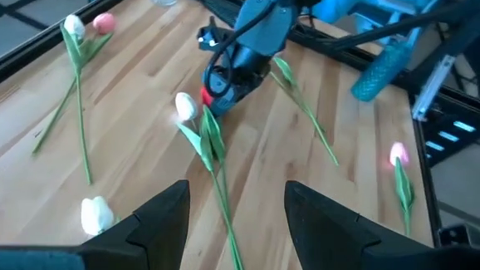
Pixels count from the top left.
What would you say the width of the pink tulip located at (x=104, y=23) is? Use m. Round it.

Around 0.04 metres, I'd say.

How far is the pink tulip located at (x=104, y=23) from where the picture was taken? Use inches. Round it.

It's 20 inches away.

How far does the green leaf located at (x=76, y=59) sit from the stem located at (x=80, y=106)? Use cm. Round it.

Roughly 9 centimetres in a straight line.

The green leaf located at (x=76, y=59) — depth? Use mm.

It's 453 millimetres away.

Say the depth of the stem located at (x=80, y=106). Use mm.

Depth: 419 millimetres.

